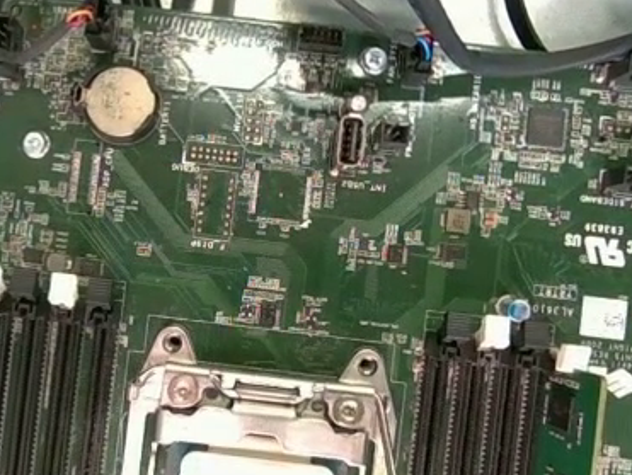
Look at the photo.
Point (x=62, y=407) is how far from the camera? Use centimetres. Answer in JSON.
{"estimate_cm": 18.2}

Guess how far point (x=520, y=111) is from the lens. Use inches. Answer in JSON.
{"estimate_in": 8.1}

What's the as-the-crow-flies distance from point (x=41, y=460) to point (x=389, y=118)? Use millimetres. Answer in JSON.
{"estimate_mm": 140}

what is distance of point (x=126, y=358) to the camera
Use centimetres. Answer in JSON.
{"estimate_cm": 18.7}

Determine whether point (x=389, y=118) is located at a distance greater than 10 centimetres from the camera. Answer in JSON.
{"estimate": true}

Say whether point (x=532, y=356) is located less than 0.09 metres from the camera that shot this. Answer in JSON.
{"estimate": false}

